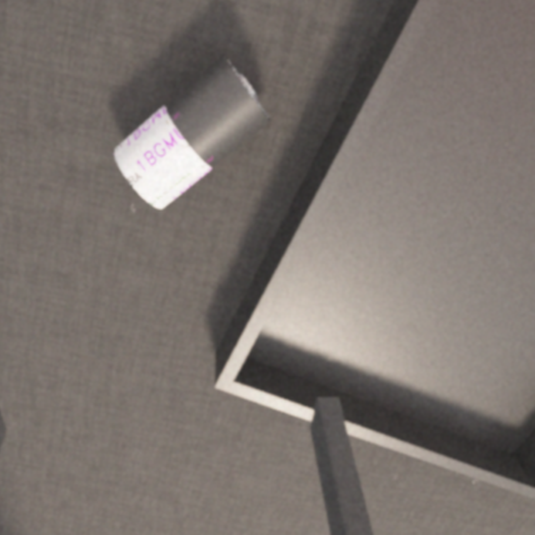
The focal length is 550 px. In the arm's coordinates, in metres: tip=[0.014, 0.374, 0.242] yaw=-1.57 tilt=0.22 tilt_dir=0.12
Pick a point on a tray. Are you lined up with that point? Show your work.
Tray: pixel (473, 234)
Where the gripper would land: (184, 217)
Error right in the image ≈ 0.143 m
Error up in the image ≈ -0.008 m
Image right, in the arm's axes = (cos(yaw), sin(yaw)) = (cos(-1.57), sin(-1.57)) = (0.001, -1.000)
Image up, in the arm's axes = (-sin(yaw), cos(yaw)) = (1.000, 0.001)
Move = error right × image right + error up × image up = 0.143 × (0.001, -1.000) + (-0.008) × (1.000, 0.001) = (-0.008, -0.143) m
Target = tip + move = (0.014, 0.374) + (-0.008, -0.143) = (0.006, 0.231) m
Distance to move = √((-0.008)² + (-0.143)²) = 0.143 m
Lined up (within 0.02 m)? 0.143 ≥ 0.02, so no
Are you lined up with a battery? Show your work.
Battery: pixel (190, 134)
Where the gripper would land: (184, 217)
Error right in the image ≈ 0.005 m
Error up in the image ≈ 0.046 m
Image right, in the arm's axes = (cos(yaw), sin(yaw)) = (cos(-1.57), sin(-1.57)) = (0.001, -1.000)
Image up, in the arm's axes = (-sin(yaw), cos(yaw)) = (1.000, 0.001)
Move = error right × image right + error up × image up = 0.005 × (0.001, -1.000) + 0.046 × (1.000, 0.001) = (0.046, -0.005) m
Target = tip + move = (0.014, 0.374) + (0.046, -0.005) = (0.060, 0.369) m
Distance to move = √(0.046² + (-0.005)²) = 0.046 m
Lined up (within 0.02 m)? 0.046 ≥ 0.02, so no
